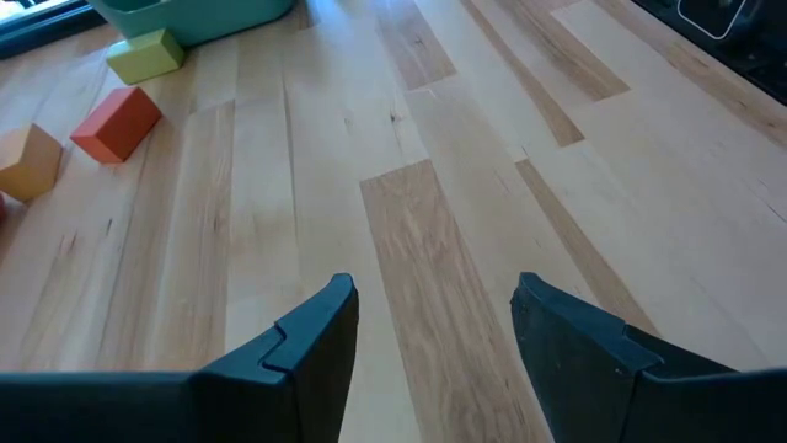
- TCP line-up move for the light green block located at (143, 57) (m; count right and up as positive): [-0.261, +0.079]
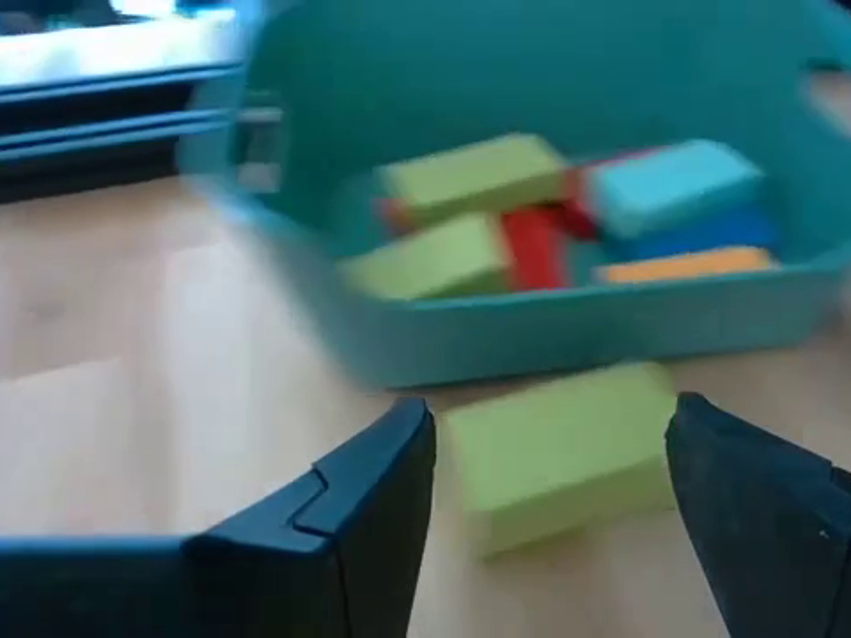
- TCP line-up move for the blue block located at (658, 188) (m; use signs: + is right and up): [+0.052, +0.029]
